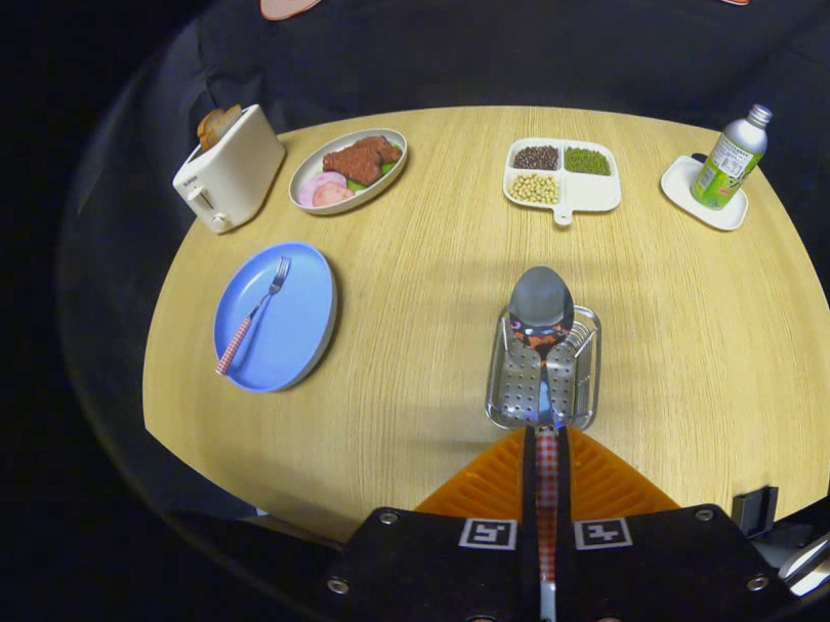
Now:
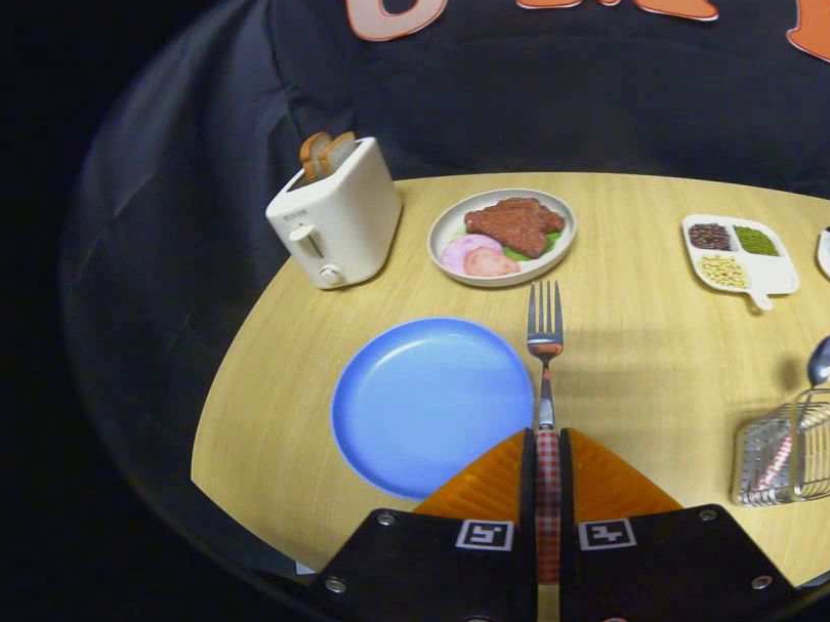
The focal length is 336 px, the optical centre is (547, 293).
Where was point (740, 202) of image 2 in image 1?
[595, 127]
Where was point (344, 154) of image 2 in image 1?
[229, 125]
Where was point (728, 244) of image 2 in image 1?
[553, 164]
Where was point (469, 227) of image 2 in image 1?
[325, 167]
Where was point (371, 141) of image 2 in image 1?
[254, 109]
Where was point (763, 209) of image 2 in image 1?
[618, 134]
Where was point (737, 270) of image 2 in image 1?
[550, 187]
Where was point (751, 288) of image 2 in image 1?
[558, 204]
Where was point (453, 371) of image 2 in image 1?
[290, 287]
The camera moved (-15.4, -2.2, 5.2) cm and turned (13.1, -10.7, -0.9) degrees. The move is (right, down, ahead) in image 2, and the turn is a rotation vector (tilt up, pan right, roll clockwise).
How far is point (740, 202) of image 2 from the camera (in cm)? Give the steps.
In image 1: (595, 127)
Lens distortion: too large to triangulate
Depth ≈ 51.1 cm
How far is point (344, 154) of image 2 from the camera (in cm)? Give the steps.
In image 1: (229, 125)
Lens distortion: too large to triangulate
Depth ≈ 36.7 cm
